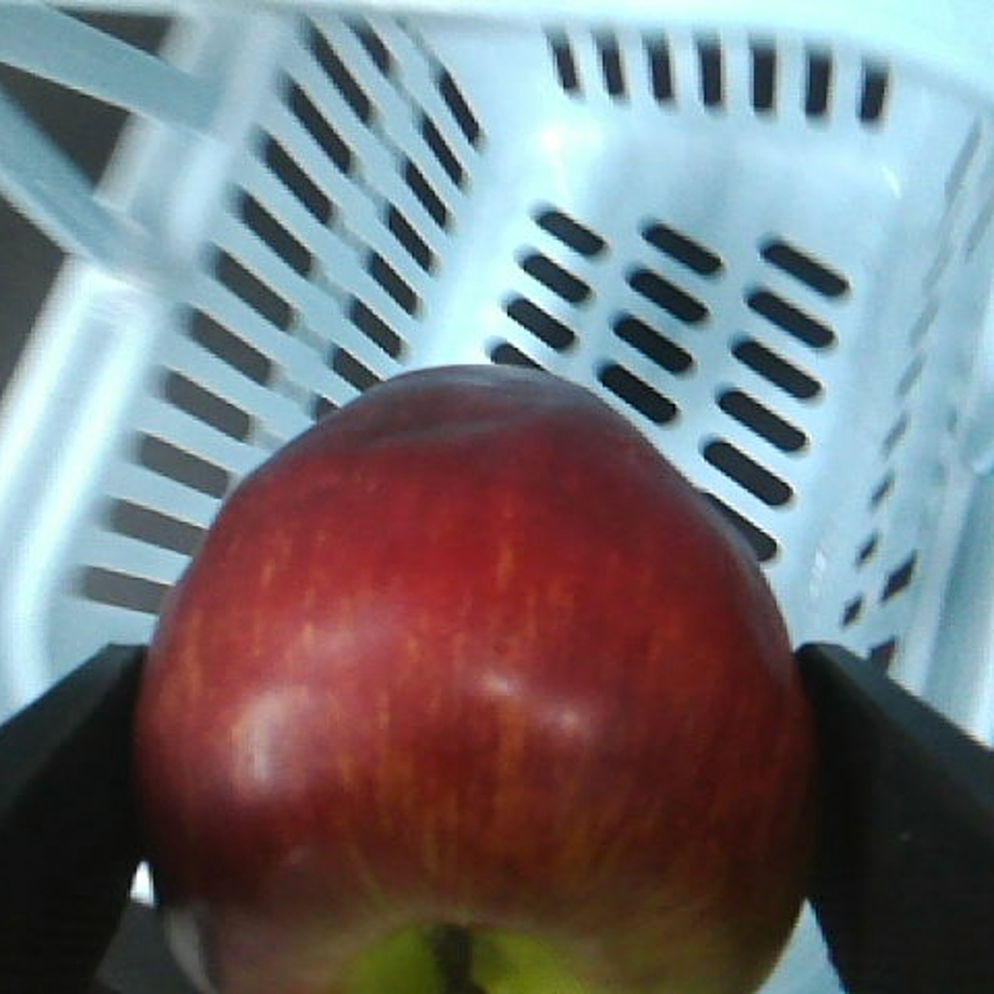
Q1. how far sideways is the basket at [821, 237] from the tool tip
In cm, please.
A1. 11.3 cm to the right

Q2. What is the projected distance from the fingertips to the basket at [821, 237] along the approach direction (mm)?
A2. 245 mm

